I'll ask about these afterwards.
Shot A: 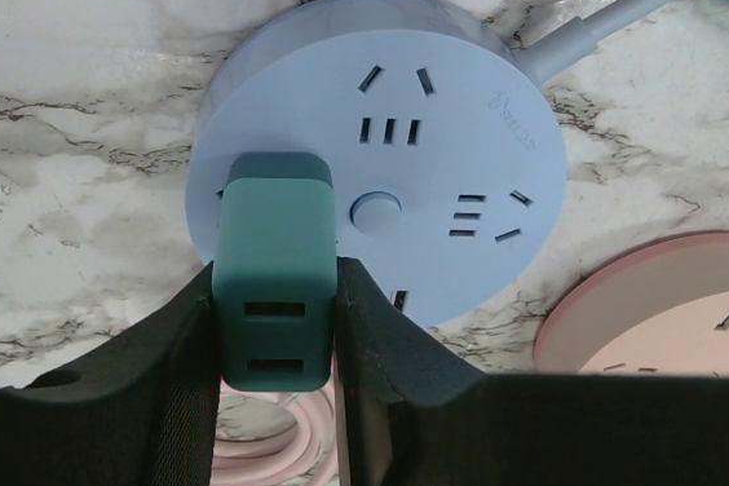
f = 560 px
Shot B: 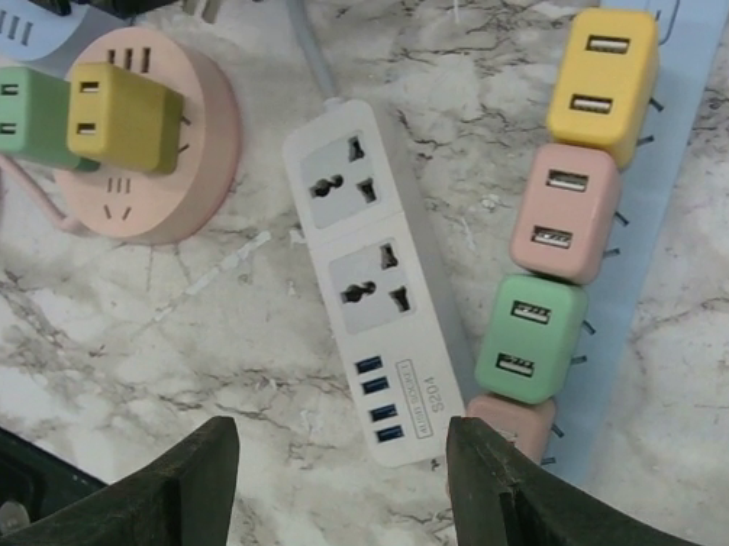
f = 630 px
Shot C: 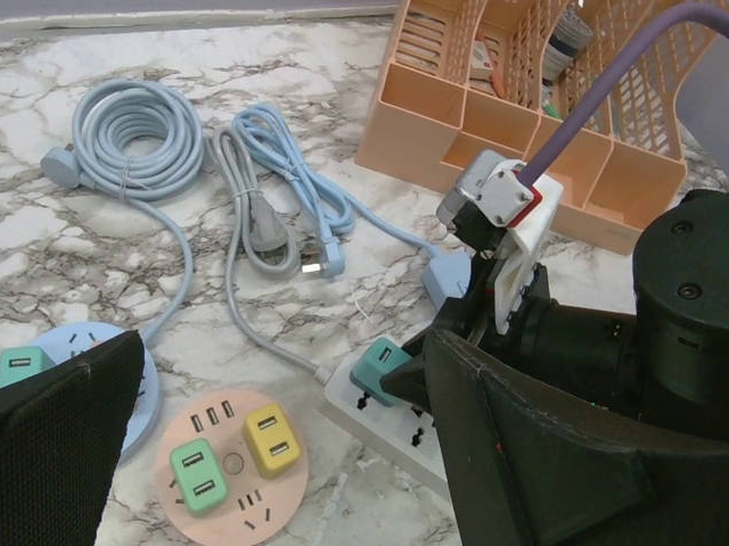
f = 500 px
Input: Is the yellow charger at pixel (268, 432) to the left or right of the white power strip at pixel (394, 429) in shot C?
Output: Left.
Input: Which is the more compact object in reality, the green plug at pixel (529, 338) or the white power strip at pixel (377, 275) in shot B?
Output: The green plug.
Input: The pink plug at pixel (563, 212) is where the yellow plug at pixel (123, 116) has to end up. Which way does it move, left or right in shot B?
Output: Right.
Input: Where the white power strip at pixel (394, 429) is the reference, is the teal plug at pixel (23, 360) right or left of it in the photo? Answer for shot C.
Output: Left.
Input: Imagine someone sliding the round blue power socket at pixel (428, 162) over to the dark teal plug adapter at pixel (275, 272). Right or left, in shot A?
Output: Left.
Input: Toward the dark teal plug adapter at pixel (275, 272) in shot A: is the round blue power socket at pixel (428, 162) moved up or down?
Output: Down.
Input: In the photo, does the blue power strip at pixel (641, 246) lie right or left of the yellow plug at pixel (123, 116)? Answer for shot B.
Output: Right.
